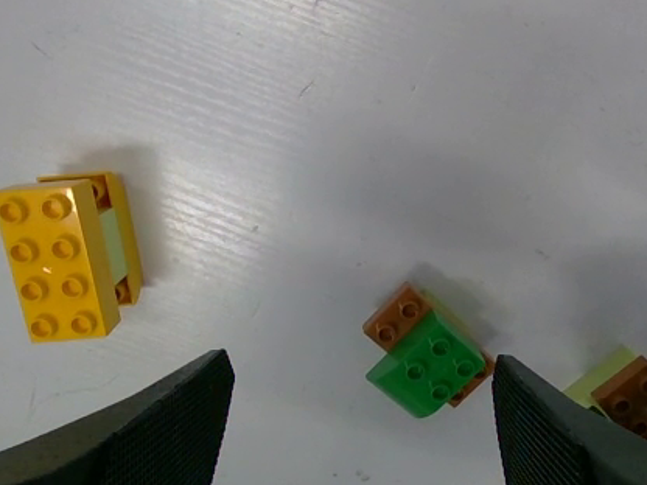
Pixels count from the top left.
So in this frame, is the brown brick located at (640, 397) off to the right or the left of the gripper? -> right
To get to the brown brick located at (640, 397), does the yellow brick located at (56, 258) need to travel up or down in the frame? -> down
Keeping the yellow brick located at (56, 258) where it is, which way must the brown brick located at (640, 397) be moved to reach it, right or left? -> left
